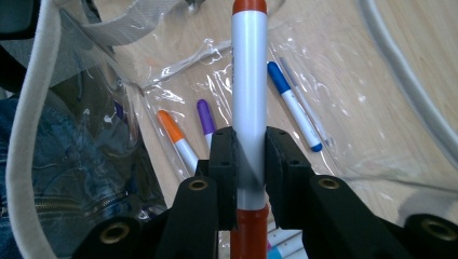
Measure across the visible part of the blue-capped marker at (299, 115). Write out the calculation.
True size ≈ 13.6 cm
Opposite edges: (269, 62), (319, 151)
Apparent size = √((319 - 269)² + (151 - 62)²) = 102 px
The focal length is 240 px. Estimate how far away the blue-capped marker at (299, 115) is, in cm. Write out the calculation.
Distance from the camera = focal length · true size / apparent size = 240 · 13.6 / 102 = 32.0 cm
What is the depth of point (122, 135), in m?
0.323
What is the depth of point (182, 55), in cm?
32.6
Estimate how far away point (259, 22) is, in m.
0.106
